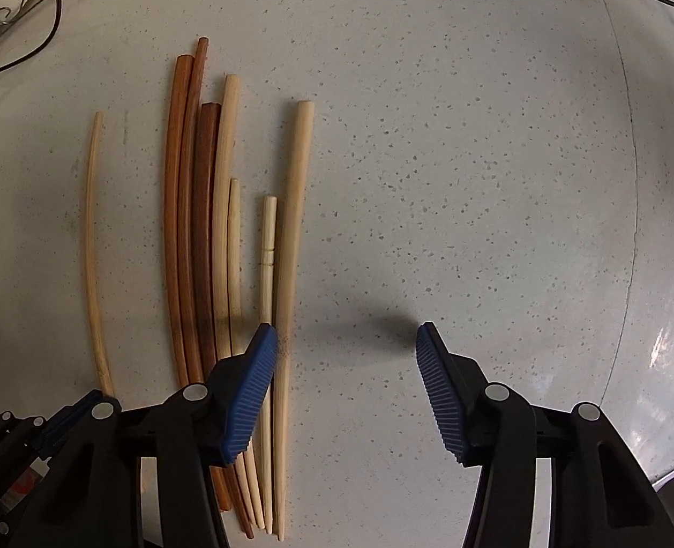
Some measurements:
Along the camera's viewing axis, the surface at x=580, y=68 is 9.9 centimetres out.
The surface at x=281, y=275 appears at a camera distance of 12.6 centimetres.
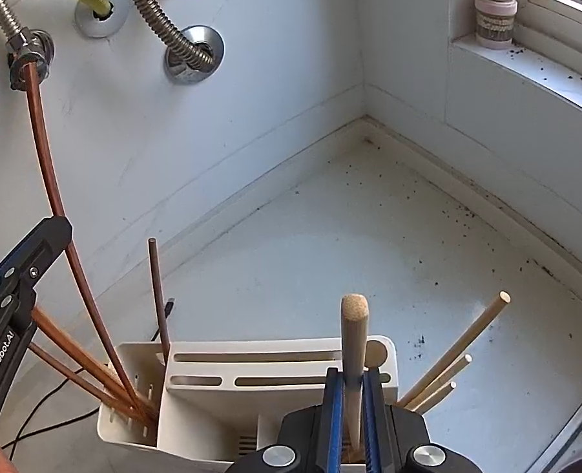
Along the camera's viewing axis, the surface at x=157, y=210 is 47.9 centimetres out.
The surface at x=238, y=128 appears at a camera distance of 47.7 centimetres.
